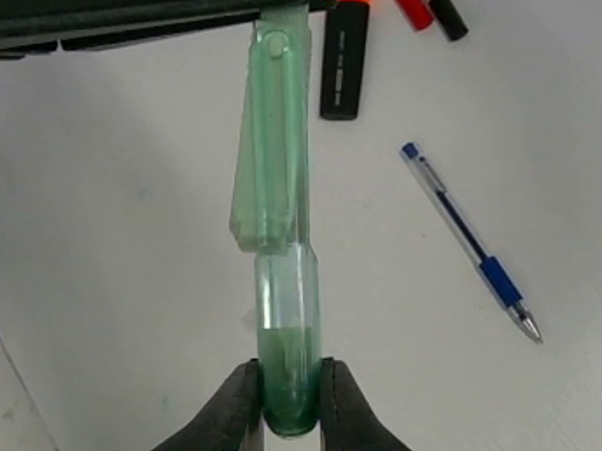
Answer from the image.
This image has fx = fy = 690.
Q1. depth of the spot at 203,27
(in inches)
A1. 6.9 inches

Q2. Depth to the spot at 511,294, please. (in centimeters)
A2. 37.0 centimeters

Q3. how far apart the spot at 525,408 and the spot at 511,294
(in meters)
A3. 0.061 meters

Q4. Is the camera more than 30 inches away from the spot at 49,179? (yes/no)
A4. no

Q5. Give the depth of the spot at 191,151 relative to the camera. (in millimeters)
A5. 453 millimeters

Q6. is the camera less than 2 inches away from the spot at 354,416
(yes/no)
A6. no

